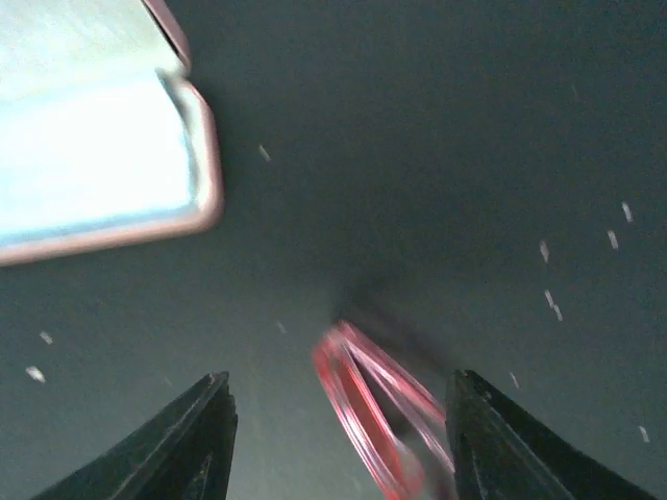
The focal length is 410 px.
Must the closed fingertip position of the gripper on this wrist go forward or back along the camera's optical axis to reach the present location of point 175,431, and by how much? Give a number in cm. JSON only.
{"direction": "back", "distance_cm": 3.1}

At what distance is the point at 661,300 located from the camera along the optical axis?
17.6 centimetres

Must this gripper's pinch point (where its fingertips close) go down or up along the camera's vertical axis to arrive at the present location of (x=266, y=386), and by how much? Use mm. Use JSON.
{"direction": "down", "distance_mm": 29}

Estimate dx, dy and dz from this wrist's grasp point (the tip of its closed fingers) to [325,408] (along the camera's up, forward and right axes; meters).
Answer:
(-0.038, 0.088, -0.004)

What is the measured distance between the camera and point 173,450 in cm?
6.2

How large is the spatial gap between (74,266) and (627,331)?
259 mm

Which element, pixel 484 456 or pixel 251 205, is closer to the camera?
pixel 484 456

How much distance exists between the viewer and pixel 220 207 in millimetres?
196

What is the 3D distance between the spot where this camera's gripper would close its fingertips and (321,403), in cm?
9.5

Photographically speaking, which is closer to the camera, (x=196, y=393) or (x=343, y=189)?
(x=196, y=393)

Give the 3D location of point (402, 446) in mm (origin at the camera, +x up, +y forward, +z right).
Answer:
(-86, 179, 32)

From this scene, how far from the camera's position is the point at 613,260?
0.179m

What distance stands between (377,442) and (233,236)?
0.114m

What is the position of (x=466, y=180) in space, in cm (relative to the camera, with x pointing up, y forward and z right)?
(3.3, 18.8, 6.3)

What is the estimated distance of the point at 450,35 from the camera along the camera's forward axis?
195 millimetres

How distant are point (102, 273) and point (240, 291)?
7.0 cm

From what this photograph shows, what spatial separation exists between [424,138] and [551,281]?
0.087 meters

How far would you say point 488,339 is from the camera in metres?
0.180

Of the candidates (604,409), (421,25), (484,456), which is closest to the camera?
(484,456)

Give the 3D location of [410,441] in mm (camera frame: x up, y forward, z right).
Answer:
(-84, 179, 36)

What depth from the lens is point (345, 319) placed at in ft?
0.611

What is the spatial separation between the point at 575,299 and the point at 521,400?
5.1 cm

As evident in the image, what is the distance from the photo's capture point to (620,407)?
173 millimetres

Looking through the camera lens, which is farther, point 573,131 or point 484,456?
point 573,131

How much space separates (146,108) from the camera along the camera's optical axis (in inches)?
7.82

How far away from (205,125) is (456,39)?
12.8cm

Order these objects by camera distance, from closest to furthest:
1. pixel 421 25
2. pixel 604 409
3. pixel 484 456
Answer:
pixel 484 456 < pixel 604 409 < pixel 421 25
